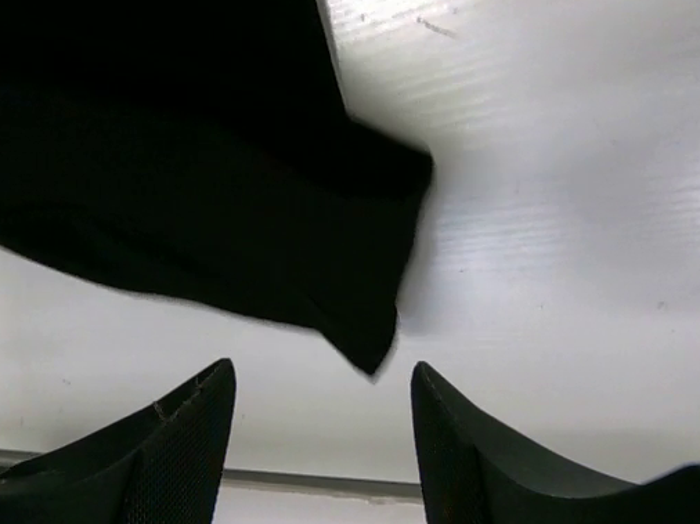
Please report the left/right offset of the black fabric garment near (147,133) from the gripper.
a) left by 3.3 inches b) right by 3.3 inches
a) left by 3.3 inches
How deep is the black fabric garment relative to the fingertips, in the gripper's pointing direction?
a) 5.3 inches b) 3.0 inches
a) 5.3 inches
